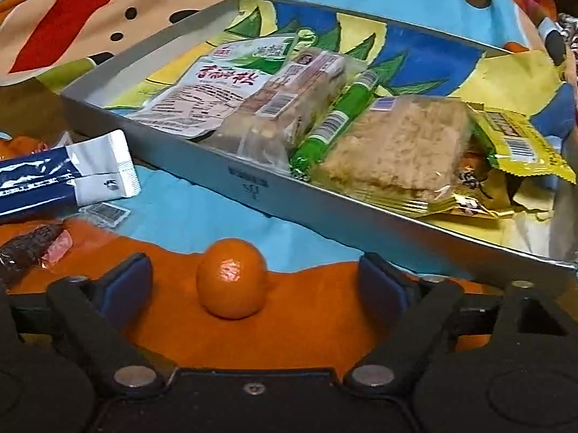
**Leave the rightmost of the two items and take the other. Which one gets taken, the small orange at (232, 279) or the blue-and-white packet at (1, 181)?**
The blue-and-white packet

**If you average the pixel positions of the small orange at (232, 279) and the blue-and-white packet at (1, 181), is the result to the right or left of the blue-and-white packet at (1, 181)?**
Right

